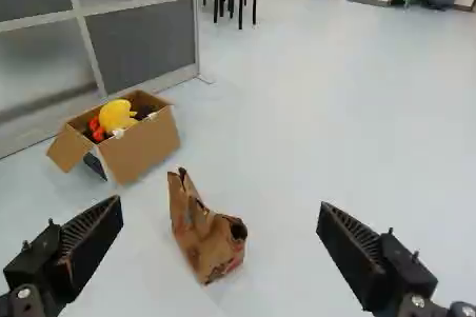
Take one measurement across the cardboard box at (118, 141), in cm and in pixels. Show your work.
Real span ~ 57.1 cm
Edge pixels: (60, 167), (172, 119)
Span in pixels = sqrt((172 - 60)**2 + (167 - 119)**2) = 122 px
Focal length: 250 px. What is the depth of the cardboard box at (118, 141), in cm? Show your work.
Distance from the camera = focal length * real span / span in pixels = 250 * 57.1 / 122 = 117.0 cm
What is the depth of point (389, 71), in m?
2.436
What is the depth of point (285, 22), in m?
3.763
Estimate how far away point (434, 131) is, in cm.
167.8
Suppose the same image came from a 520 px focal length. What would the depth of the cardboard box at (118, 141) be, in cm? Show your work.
Distance from the camera = focal length * real span / span in pixels = 520 * 57.1 / 122 = 243.4 cm
